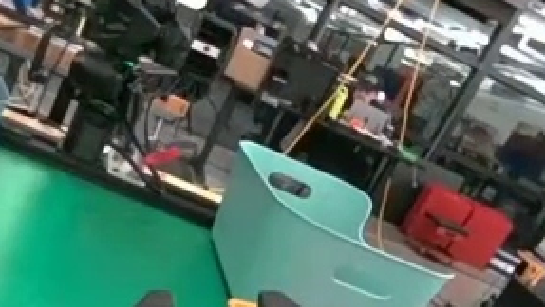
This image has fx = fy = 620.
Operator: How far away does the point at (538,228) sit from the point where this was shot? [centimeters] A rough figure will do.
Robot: about 432 centimeters
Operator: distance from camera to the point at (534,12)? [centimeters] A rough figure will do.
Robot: about 430 centimeters
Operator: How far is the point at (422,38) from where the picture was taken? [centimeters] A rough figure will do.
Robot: about 419 centimeters
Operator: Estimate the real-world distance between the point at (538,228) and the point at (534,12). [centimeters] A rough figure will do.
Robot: about 137 centimeters
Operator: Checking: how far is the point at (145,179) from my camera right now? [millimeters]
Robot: about 769 millimeters
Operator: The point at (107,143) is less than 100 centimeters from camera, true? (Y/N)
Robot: Y
